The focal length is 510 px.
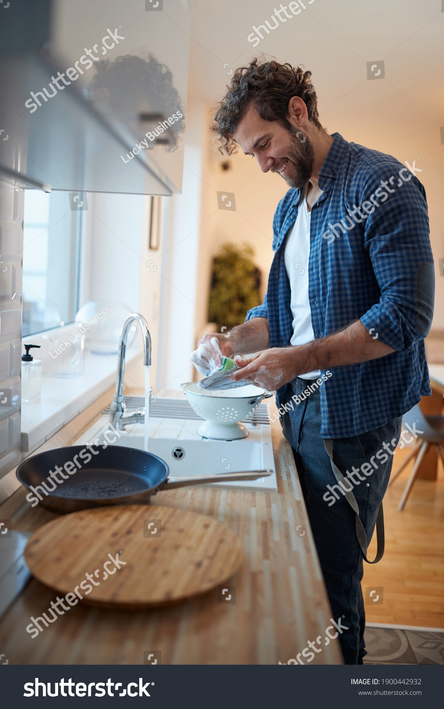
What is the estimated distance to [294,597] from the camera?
603 millimetres

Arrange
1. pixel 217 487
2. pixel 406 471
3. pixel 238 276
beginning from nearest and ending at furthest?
pixel 217 487
pixel 406 471
pixel 238 276

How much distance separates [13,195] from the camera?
855 mm

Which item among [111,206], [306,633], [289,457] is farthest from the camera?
[111,206]

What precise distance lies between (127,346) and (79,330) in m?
0.56

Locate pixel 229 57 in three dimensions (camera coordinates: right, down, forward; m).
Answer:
(0.05, -1.72, 2.92)

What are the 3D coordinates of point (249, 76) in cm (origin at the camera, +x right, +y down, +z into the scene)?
(7, -67, 123)

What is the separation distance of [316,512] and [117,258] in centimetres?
175

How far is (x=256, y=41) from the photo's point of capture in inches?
108

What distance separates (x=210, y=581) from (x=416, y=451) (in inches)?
108

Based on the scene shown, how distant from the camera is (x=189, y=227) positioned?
3623 mm

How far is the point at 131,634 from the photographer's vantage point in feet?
1.74

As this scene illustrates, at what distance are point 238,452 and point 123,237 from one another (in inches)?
66.2

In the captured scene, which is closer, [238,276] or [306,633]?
[306,633]

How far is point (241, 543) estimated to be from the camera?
730 mm

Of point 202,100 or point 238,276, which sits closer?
point 202,100

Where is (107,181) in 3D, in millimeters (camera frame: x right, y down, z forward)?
(-253, -383, 1115)

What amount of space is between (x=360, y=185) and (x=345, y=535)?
31.0 inches

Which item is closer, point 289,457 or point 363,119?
point 289,457

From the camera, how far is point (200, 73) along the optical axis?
10.3 feet

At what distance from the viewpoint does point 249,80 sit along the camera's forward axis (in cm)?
121

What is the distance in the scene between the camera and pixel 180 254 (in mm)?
3641

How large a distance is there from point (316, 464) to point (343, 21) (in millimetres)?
2378
